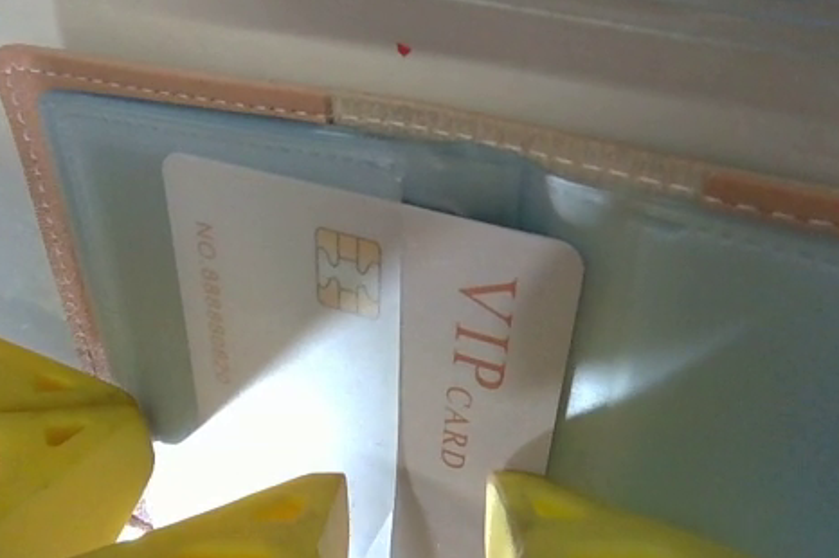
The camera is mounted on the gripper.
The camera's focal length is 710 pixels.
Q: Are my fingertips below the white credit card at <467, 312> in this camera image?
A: Yes.
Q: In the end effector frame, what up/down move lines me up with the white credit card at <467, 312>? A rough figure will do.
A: 3 centimeters up.
